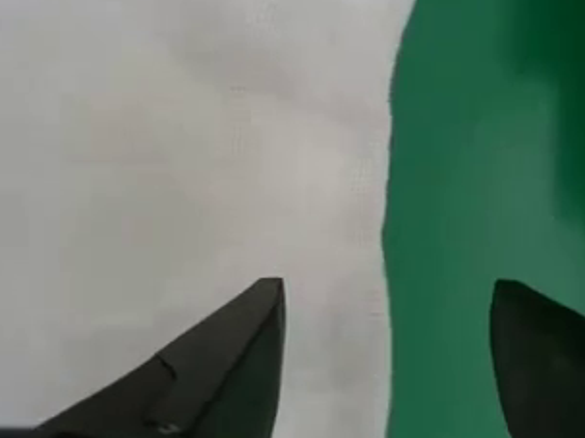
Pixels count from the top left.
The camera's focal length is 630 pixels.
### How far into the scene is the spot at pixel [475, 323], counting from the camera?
It's roughly 15.5 cm from the lens.

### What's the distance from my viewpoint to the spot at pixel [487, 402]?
Somewhere near 15.6 cm.

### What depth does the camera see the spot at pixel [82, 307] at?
12.0 cm.

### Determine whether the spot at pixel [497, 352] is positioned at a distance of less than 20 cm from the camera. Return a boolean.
True

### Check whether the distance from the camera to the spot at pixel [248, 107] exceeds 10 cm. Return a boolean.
True

